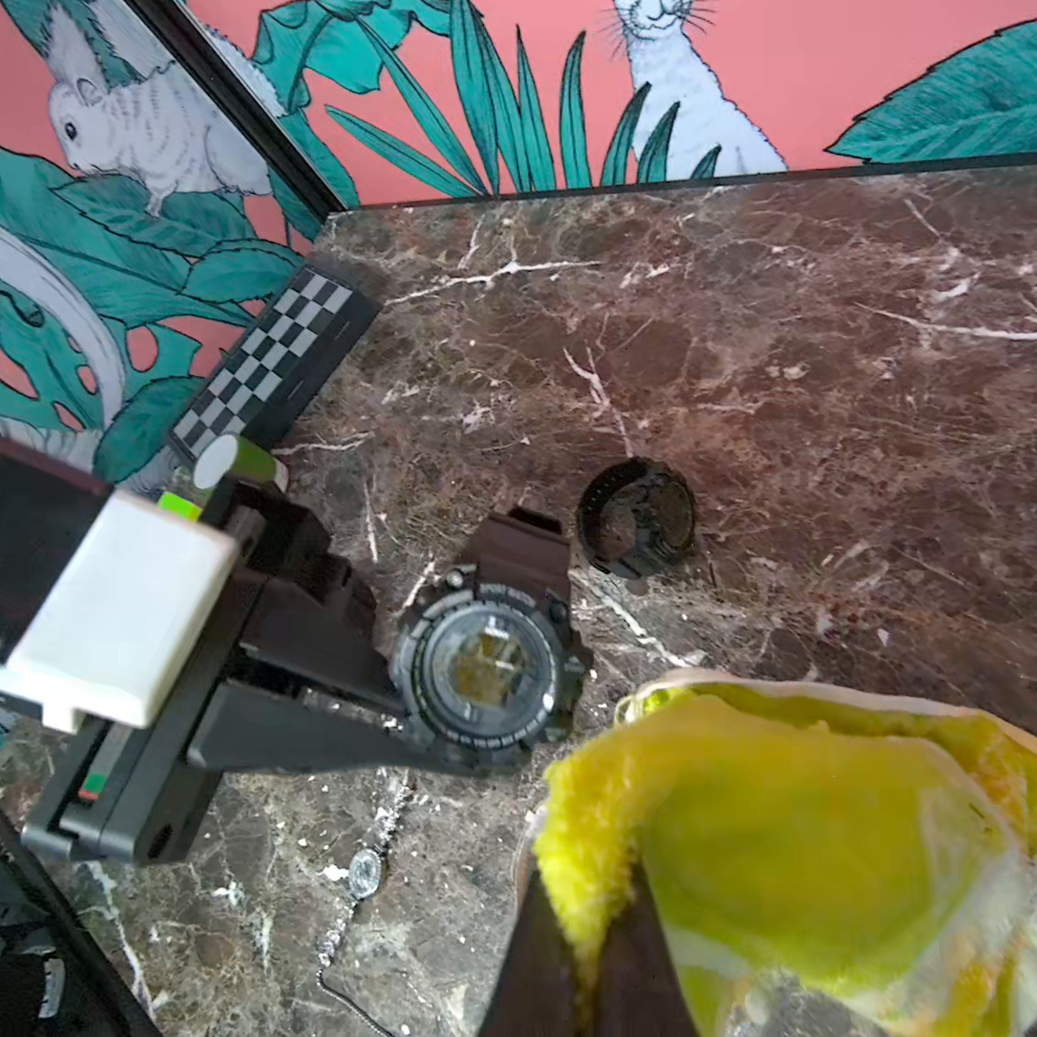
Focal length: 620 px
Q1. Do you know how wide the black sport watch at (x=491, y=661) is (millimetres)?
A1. 47

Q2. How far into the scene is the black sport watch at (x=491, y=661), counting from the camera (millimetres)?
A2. 165

